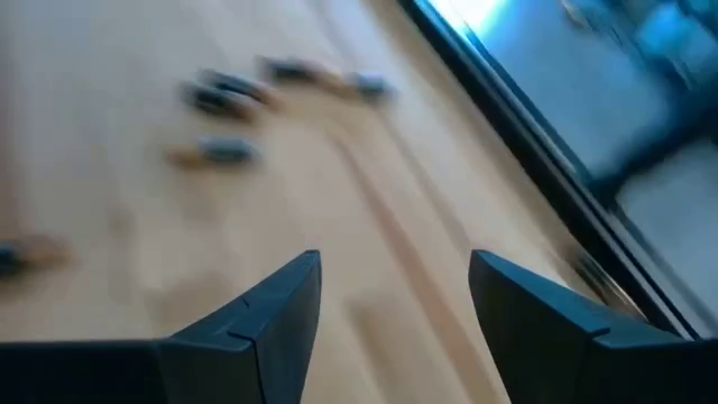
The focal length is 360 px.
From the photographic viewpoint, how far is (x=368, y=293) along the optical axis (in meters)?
0.209

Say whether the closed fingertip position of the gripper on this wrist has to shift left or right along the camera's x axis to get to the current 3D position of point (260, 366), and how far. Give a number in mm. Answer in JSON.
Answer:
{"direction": "left", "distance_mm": 28}

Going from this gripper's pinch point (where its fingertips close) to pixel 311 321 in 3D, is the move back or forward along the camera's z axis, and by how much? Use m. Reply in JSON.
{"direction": "back", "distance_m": 0.019}

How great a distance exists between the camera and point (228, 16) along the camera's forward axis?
30.1cm

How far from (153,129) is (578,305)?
0.810ft

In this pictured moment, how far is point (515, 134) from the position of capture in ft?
0.972

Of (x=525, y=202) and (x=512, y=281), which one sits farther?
(x=525, y=202)

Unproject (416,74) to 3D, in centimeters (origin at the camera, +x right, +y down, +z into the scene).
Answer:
(4.5, -11.2, 32.1)

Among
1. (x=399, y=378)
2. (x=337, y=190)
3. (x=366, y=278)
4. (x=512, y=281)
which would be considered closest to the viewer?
(x=512, y=281)

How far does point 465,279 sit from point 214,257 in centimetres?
14.9

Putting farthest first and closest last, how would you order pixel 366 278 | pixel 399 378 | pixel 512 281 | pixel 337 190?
pixel 337 190
pixel 366 278
pixel 399 378
pixel 512 281

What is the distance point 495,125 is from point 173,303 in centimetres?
26.7

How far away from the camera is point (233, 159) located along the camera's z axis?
0.749 ft

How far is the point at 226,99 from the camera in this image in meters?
0.242

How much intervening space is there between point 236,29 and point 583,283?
32.6cm

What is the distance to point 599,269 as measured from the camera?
24.6 centimetres

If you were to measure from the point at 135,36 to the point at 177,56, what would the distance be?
0.115 feet

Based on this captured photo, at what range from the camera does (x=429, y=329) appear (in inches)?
8.15

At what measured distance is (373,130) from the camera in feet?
0.900

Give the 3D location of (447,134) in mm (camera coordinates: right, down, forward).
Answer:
(65, -54, 292)

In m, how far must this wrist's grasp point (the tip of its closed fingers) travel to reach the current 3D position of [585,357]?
0.057

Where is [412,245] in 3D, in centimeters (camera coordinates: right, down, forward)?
(3.0, 2.8, 23.2)

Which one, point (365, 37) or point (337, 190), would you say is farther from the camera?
point (365, 37)

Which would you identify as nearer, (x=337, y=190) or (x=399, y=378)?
(x=399, y=378)

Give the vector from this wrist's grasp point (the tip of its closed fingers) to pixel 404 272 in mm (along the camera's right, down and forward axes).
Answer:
(13, 24, 112)

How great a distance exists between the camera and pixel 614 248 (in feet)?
0.818

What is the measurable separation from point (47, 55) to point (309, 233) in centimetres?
21.2
